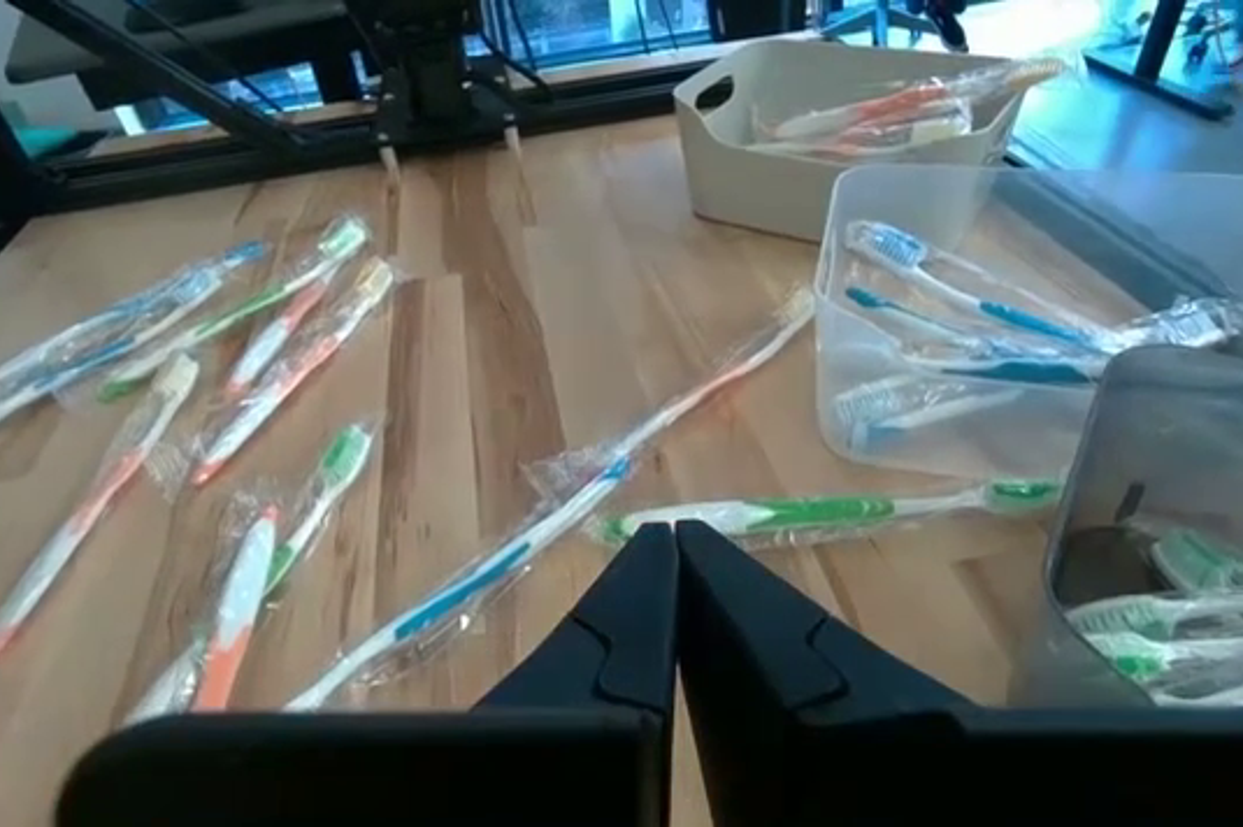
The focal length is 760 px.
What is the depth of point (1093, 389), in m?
0.315
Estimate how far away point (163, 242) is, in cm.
56.6
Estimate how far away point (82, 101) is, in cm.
80.5
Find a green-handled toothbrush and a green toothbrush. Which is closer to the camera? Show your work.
Green-handled toothbrush: at (342, 465), depth: about 34.7 cm
Green toothbrush: at (347, 235), depth: about 51.4 cm
Depths: 34.7 < 51.4
Answer: green-handled toothbrush
